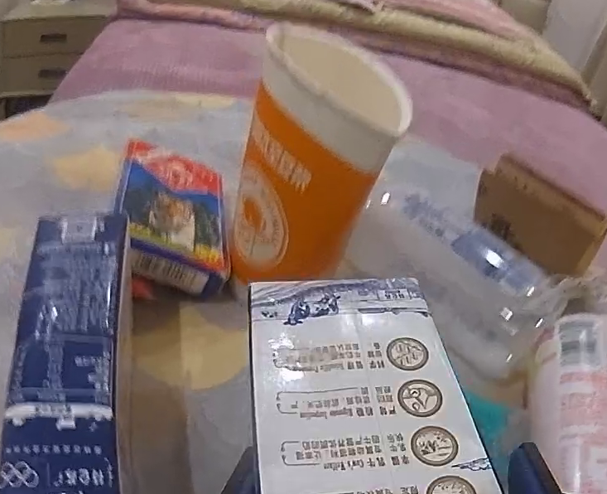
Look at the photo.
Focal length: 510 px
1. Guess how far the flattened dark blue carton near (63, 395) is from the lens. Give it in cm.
12.6 cm
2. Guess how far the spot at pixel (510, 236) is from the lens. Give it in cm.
31.1 cm
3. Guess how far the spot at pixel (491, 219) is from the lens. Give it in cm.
31.5 cm
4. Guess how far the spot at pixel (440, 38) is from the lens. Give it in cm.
155.3 cm
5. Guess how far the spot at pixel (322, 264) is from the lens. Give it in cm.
22.0 cm
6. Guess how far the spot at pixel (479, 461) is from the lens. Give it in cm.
10.2 cm
